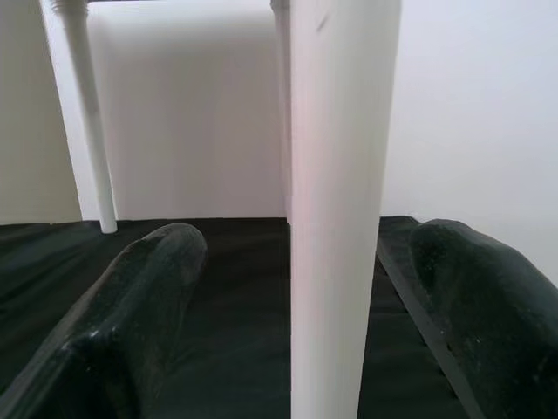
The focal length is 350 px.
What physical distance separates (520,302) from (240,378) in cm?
23.6

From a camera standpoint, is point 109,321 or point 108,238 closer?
point 109,321

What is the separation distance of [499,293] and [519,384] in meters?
0.015

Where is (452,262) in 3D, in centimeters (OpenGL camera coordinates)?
(4.1, -1.4, -8.2)

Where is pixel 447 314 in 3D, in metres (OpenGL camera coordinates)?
(0.038, -0.025, -0.079)

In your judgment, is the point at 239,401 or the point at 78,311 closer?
the point at 78,311

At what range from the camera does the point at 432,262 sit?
0.295 feet

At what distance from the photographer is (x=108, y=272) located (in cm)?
6.9

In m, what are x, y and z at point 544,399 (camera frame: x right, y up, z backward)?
(0.042, -0.031, -0.056)

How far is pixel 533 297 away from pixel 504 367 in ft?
0.044

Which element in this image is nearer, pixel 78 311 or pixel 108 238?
pixel 78 311

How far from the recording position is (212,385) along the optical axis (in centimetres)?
25.1

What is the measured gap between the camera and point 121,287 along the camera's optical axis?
6.5 cm

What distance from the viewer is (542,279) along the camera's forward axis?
0.067 meters

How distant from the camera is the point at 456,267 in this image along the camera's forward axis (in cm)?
8.0

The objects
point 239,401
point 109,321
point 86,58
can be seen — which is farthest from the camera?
point 86,58

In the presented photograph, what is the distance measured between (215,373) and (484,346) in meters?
0.236

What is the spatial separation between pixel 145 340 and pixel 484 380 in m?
0.064

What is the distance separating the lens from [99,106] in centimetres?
58.5

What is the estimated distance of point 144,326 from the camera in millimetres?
64

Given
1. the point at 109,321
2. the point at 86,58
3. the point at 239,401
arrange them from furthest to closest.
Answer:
the point at 86,58, the point at 239,401, the point at 109,321

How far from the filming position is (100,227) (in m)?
0.656
